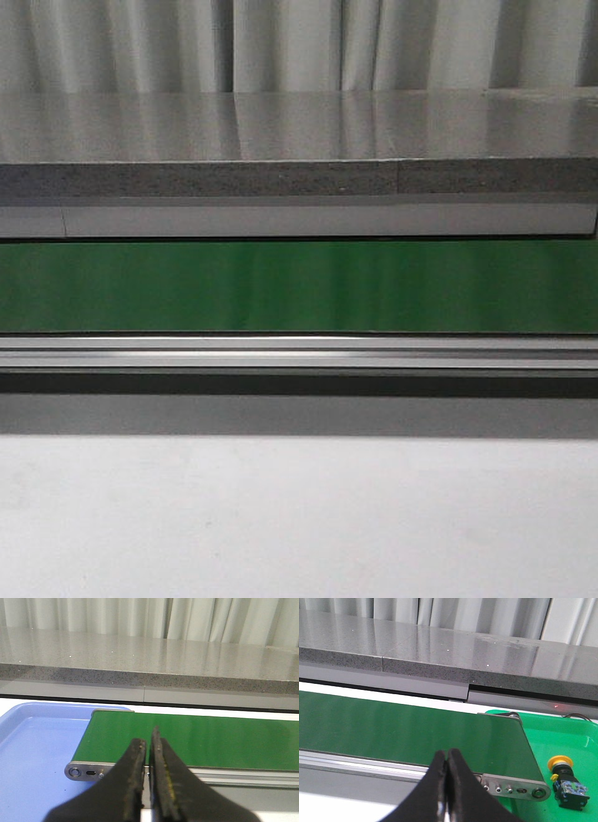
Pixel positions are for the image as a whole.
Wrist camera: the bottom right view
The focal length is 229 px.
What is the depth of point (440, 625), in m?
1.139
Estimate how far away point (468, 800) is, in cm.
6.8
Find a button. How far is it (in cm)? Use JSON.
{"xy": [565, 777], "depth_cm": 34.0}
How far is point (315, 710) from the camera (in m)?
0.363
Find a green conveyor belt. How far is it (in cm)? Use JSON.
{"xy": [411, 731], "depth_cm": 34.0}
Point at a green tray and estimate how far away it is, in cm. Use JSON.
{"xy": [542, 738], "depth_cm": 48.8}
